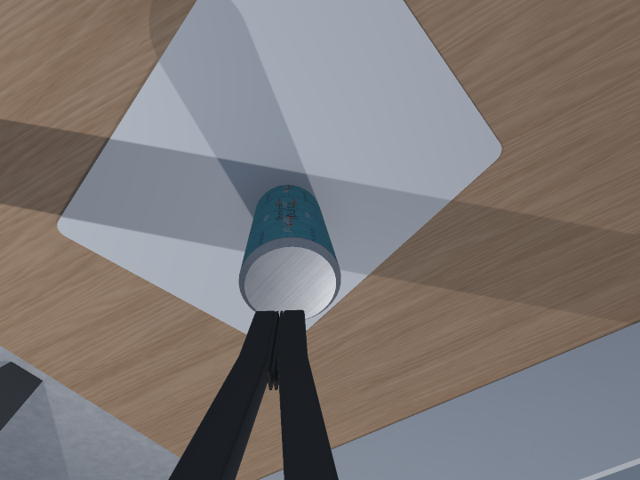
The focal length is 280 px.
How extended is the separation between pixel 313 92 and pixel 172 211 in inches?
6.72

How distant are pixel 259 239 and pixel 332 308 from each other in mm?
201

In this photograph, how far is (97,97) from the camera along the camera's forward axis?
22.6 centimetres

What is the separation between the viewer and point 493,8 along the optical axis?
0.230m

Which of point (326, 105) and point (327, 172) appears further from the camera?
point (327, 172)

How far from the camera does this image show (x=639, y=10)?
24.3 cm

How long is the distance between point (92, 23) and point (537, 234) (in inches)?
18.53

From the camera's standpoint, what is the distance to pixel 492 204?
0.312m

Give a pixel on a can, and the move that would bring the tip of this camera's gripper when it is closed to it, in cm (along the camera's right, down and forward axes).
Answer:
(289, 255), offset (-0.1, -2.6, 4.5)

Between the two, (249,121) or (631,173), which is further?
(631,173)

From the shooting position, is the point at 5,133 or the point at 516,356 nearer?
the point at 5,133

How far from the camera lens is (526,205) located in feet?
1.043

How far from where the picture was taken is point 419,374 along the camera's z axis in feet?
1.415

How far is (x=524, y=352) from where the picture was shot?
436 millimetres

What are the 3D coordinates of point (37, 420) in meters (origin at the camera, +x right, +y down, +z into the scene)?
(-1.654, 1.060, 1.655)

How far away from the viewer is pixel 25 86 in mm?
218

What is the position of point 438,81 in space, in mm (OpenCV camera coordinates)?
(104, -139, 247)

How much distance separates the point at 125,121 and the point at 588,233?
1.676ft
